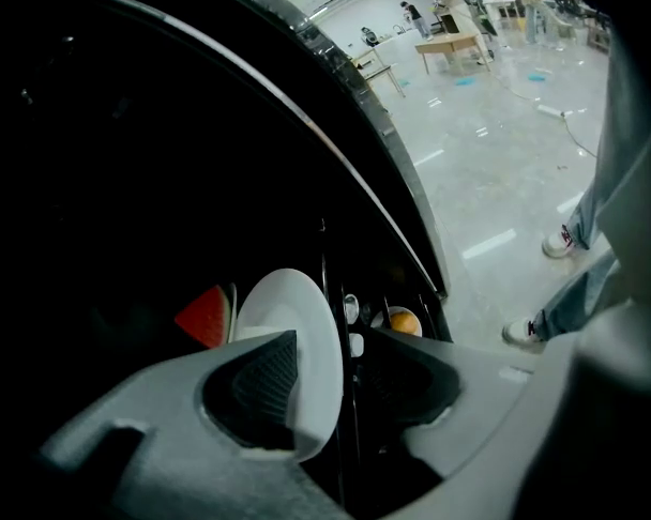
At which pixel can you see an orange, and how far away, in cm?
[404,322], 35.9 cm

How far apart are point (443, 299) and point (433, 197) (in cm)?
55.4

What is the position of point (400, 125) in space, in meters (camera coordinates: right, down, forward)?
(0.702, -1.233, 1.136)

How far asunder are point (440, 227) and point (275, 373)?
889 mm

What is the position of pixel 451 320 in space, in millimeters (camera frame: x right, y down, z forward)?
(501, 246, 532)

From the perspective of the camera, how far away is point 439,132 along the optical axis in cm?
84.6

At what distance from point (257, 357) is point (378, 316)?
0.326m

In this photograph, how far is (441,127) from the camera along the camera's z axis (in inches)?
33.19

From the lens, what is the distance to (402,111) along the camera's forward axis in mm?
1190

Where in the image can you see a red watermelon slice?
[207,316]

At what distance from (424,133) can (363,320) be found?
145.5cm

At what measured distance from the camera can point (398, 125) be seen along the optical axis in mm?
1152

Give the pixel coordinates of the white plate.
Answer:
[291,303]

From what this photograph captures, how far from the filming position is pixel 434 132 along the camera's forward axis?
34.64 inches

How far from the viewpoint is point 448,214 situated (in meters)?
0.683

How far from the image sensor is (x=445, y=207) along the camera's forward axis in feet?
2.302

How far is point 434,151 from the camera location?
0.841 metres
